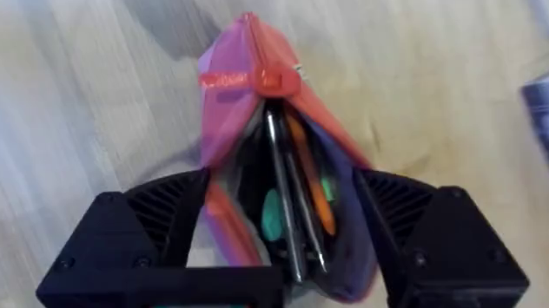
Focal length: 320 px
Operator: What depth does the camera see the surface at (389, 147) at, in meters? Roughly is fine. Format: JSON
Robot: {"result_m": 0.29}
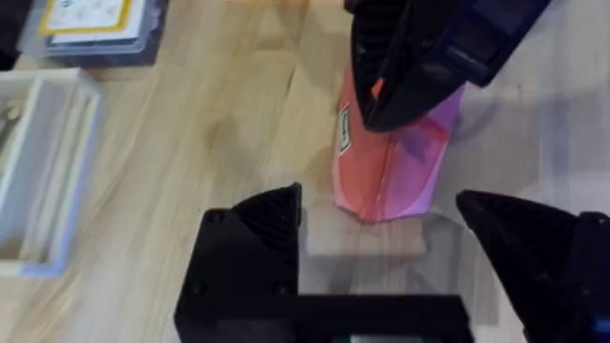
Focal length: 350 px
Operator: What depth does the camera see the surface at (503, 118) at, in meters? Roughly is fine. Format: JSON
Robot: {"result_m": 0.31}
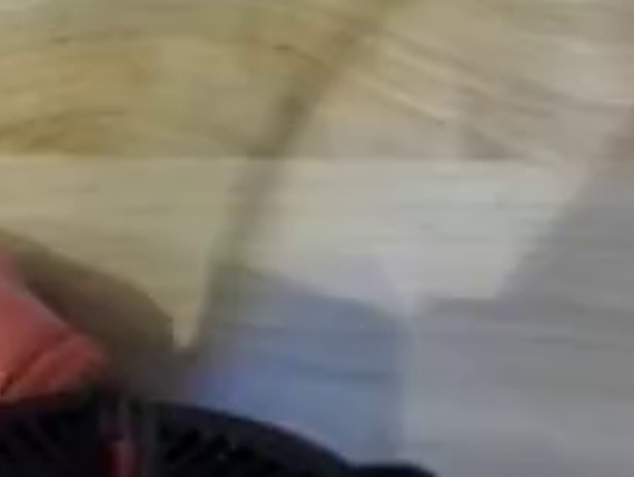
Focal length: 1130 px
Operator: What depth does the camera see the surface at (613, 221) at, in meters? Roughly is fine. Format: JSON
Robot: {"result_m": 0.23}
